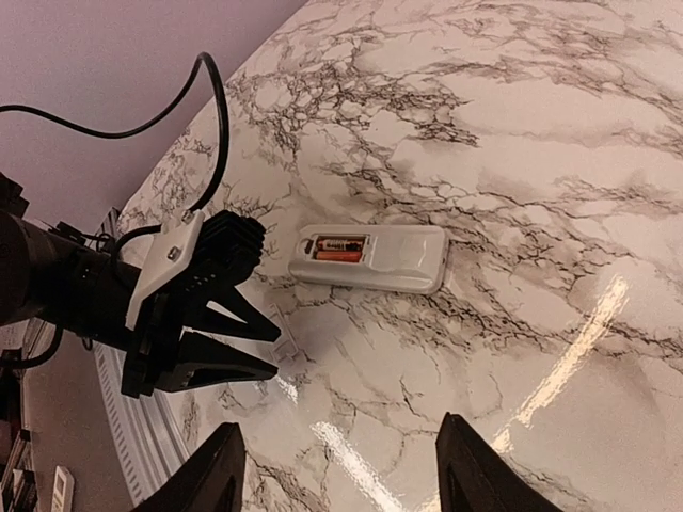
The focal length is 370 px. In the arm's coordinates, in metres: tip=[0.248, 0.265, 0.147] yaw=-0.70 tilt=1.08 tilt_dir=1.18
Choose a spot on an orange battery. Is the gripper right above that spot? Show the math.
Orange battery: at (349, 256)
Going straight down, the gripper lands at: (453, 437)
Error right in the image ≈ -0.057 m
Error up in the image ≈ 0.135 m
Image right, in the arm's axes = (cos(yaw), sin(yaw)) = (cos(-0.70), sin(-0.70)) = (0.765, -0.644)
Image up, in the arm's axes = (-sin(yaw), cos(yaw)) = (0.644, 0.765)
Move = error right × image right + error up × image up = -0.057 × (0.765, -0.644) + 0.135 × (0.644, 0.765) = (0.043, 0.140) m
Goal = tip + move = (0.248, 0.265) + (0.043, 0.140) = (0.291, 0.405) m
Length of the move = √(0.043² + 0.140²) = 0.146 m
Lined up (within 0.02 m)? 0.146 ≥ 0.02, so no
